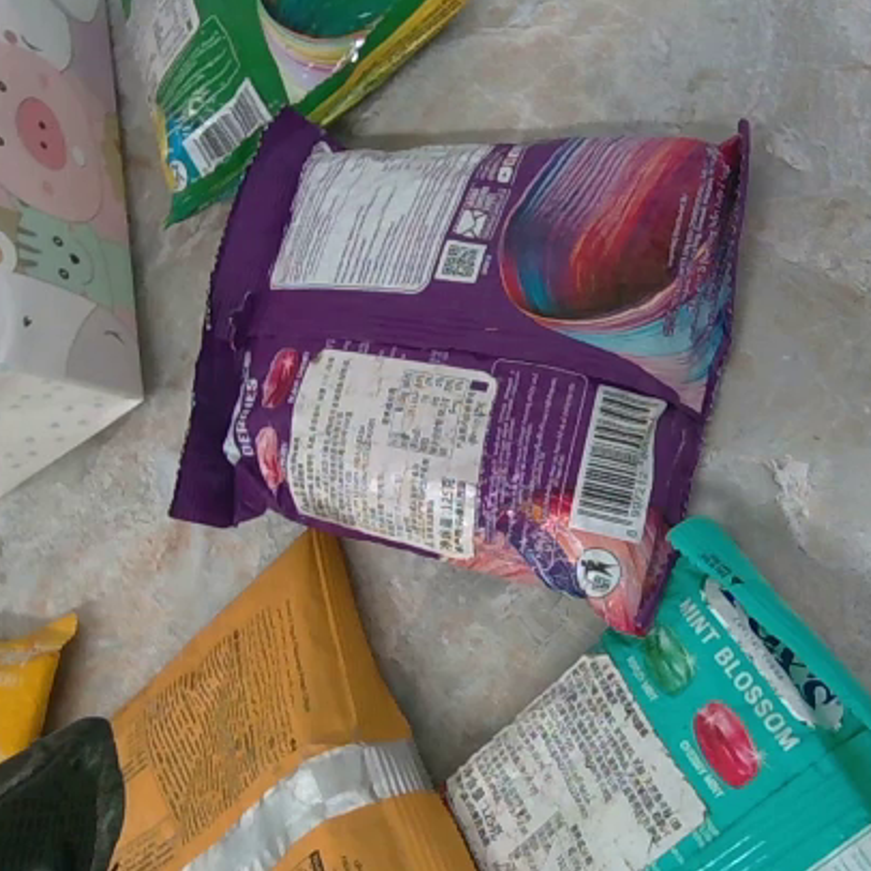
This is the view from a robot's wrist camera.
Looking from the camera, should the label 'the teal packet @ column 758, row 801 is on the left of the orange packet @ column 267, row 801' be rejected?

yes

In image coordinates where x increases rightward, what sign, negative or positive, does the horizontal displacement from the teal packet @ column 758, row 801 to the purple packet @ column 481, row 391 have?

negative

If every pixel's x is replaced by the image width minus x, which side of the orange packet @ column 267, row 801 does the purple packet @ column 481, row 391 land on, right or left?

left

